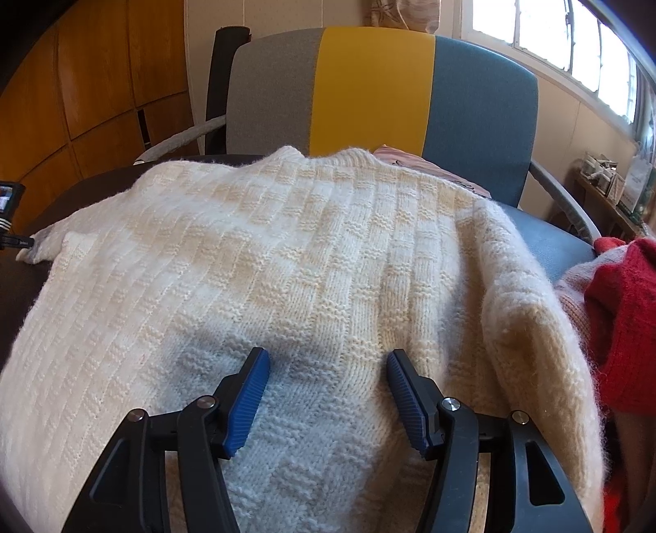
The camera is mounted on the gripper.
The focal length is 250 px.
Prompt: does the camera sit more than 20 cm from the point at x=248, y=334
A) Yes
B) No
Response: B) No

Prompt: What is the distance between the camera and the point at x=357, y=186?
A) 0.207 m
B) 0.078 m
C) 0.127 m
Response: A) 0.207 m

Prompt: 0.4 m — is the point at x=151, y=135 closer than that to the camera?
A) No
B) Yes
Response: A) No

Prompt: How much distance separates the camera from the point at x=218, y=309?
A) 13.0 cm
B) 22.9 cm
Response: A) 13.0 cm

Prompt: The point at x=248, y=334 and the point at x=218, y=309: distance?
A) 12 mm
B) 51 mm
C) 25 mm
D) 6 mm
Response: C) 25 mm

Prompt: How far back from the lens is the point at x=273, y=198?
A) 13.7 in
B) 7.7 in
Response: B) 7.7 in

